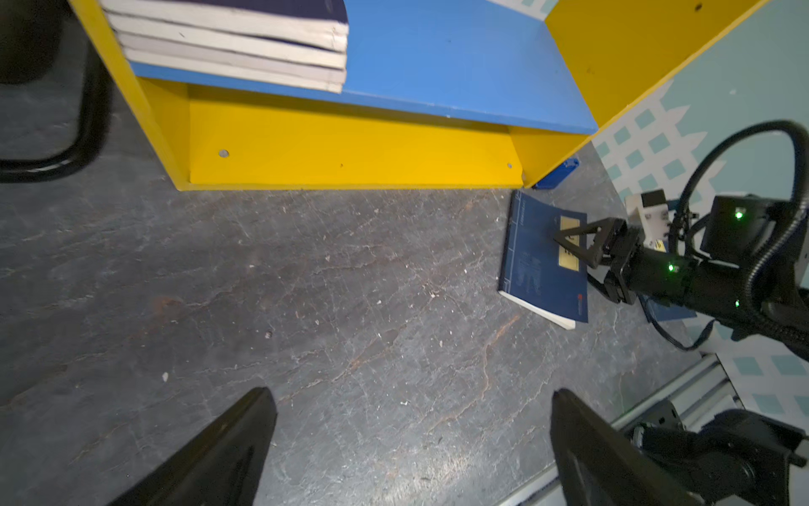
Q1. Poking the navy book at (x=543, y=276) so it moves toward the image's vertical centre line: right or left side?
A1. Right

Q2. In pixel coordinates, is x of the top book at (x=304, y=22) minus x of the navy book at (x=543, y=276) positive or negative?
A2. Negative

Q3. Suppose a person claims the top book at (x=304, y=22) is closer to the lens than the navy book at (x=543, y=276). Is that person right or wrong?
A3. Right

